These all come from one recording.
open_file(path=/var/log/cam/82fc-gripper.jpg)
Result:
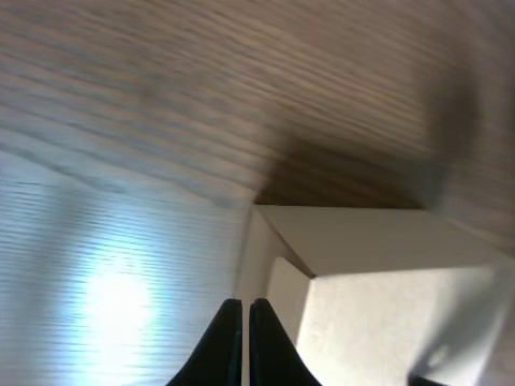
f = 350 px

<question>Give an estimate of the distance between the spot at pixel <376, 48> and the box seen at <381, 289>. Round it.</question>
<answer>7 inches</answer>
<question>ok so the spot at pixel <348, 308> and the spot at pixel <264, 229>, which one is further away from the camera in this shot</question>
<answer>The spot at pixel <264, 229></answer>
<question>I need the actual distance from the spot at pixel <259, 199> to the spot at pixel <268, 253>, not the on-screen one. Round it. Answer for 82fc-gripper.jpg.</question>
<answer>2 inches</answer>
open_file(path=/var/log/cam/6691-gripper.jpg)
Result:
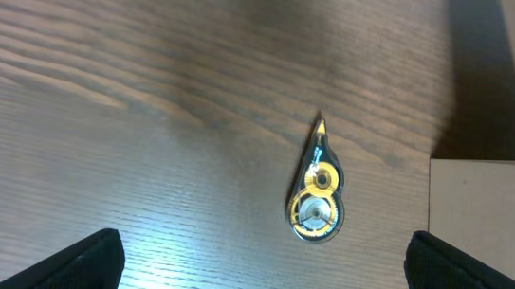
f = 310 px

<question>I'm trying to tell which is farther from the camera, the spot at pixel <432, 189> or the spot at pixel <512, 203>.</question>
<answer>The spot at pixel <432, 189></answer>
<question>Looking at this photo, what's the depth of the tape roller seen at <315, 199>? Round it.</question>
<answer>10 inches</answer>
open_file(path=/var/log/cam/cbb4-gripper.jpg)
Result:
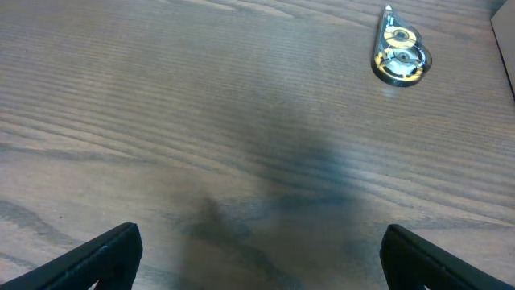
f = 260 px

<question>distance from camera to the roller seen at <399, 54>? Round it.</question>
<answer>9 inches</answer>
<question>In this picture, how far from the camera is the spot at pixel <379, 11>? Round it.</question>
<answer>11 inches</answer>
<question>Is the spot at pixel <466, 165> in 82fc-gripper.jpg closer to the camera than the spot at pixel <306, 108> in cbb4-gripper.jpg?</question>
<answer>Nope</answer>
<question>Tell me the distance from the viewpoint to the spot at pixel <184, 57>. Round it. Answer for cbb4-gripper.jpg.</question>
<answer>10 inches</answer>
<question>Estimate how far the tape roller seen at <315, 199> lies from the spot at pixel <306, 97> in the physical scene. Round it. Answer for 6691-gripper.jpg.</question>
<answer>3 inches</answer>
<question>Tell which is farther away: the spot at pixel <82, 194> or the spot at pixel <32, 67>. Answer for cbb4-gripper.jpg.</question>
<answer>The spot at pixel <32, 67></answer>
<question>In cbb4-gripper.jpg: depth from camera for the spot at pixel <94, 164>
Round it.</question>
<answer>8 inches</answer>
